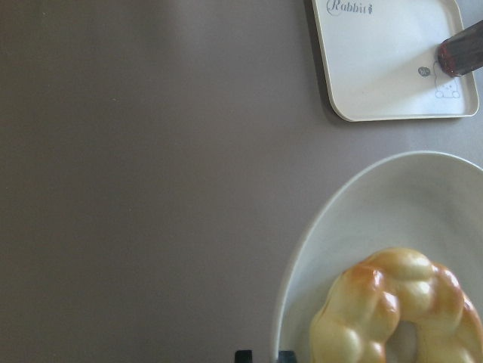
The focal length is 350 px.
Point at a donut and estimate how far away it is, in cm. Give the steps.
Pixel: (396, 285)
Edges: (323, 305), (472, 305)
Size in the image = 472 − 323 = 149 px
Actual size ≈ 8.4 cm
Depth = focal length × actual size ÷ size in the image = 350 × 8.4 ÷ 149 = 19.7 cm
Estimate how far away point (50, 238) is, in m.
0.324
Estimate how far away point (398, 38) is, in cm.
54.5
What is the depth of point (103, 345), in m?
0.329
